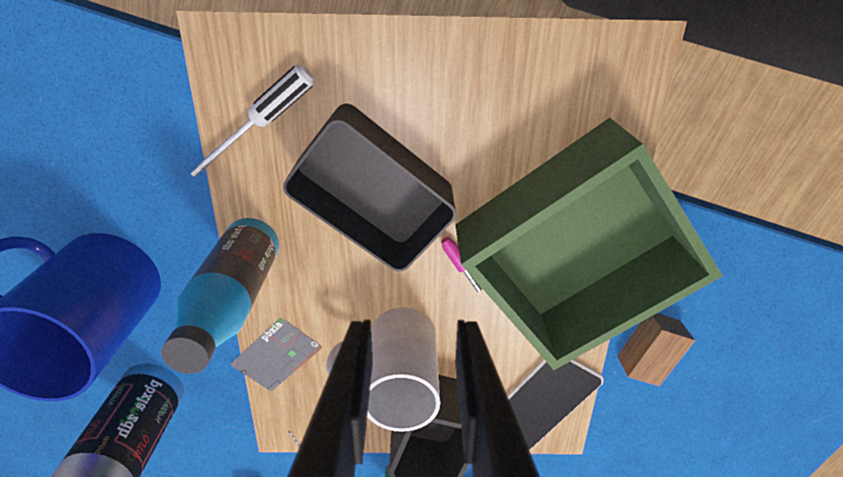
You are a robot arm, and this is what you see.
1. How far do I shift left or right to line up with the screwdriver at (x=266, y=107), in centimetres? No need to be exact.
The left/right gap between the gripper fingers and the screwdriver at (x=266, y=107) measures 11 centimetres to the left.
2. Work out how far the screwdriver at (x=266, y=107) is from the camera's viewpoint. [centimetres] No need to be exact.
The depth of the screwdriver at (x=266, y=107) is 39 centimetres.
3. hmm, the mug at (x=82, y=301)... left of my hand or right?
For alignment with the mug at (x=82, y=301), the direction of travel is left.
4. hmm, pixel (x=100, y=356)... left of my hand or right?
To bring the tool in line with pixel (x=100, y=356), nudge it left.
